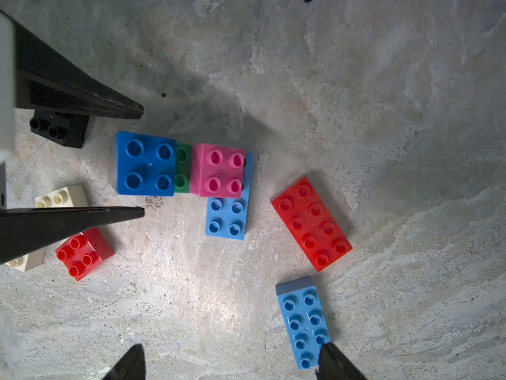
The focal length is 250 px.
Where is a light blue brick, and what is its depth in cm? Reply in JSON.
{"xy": [298, 297], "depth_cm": 19.3}
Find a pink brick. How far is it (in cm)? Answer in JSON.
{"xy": [218, 162], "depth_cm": 16.4}
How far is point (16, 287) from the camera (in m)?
0.240
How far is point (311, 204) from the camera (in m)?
0.179
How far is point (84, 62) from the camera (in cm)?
20.1
